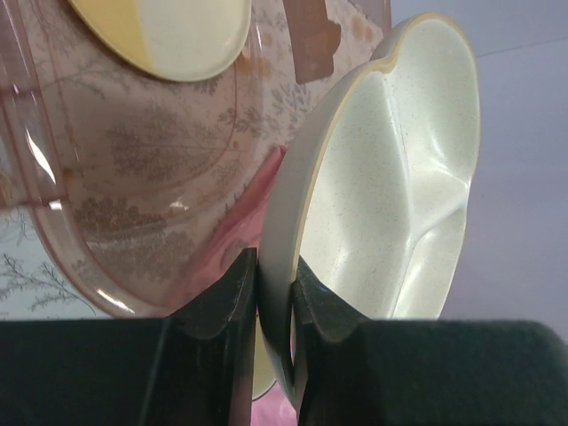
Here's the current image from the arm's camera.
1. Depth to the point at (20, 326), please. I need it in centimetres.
Maybe 3.4 cm.
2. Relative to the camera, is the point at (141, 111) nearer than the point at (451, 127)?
no
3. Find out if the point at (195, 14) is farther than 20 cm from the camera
yes
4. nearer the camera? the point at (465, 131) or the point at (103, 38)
Closer: the point at (465, 131)
